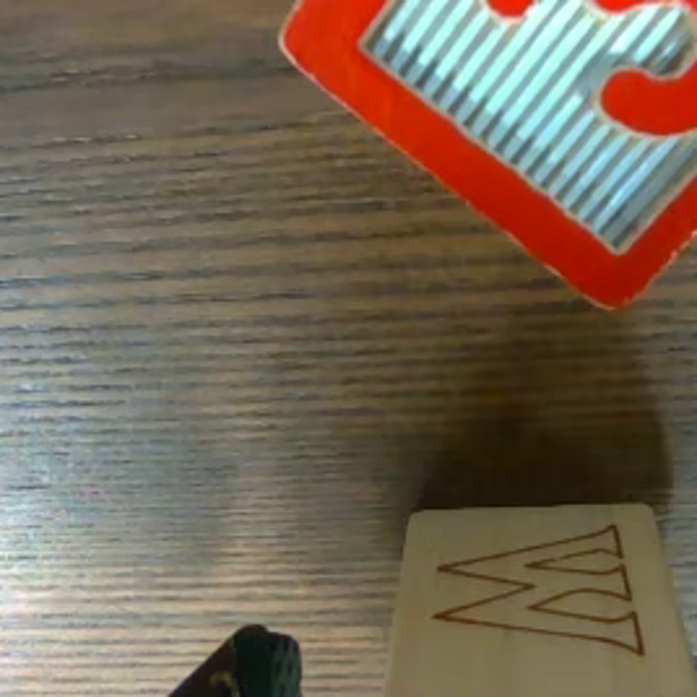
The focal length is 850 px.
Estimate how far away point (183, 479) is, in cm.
10.4
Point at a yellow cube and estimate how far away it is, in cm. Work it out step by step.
Position in the image: (544, 695)
Edges: (391, 670), (695, 670)
Apparent size = 695 - 391 = 304 px
Physical size ≈ 2.9 cm
Depth = focal length × physical size / apparent size = 850 × 2.9 / 304 = 8.1 cm
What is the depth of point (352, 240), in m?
0.091
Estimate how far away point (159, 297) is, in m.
0.094
